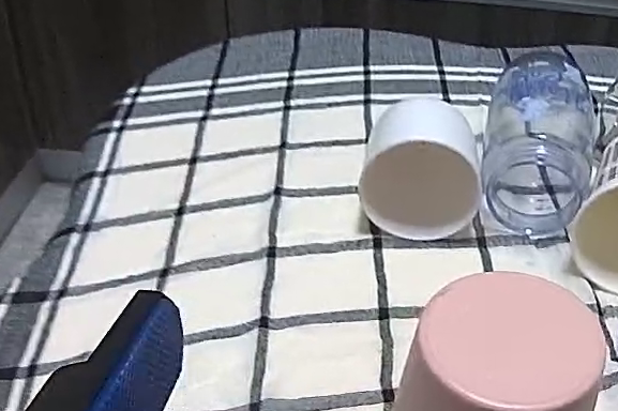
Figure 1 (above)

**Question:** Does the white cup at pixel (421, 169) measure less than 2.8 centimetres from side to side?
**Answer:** No.

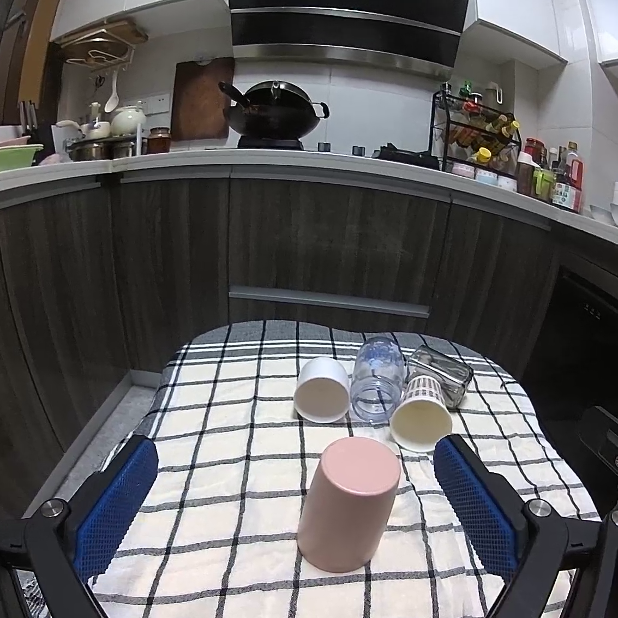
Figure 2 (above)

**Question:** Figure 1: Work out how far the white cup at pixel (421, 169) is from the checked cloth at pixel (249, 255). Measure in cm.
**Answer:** 10.7 centimetres.

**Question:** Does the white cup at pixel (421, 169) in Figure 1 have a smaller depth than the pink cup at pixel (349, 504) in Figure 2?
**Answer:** No.

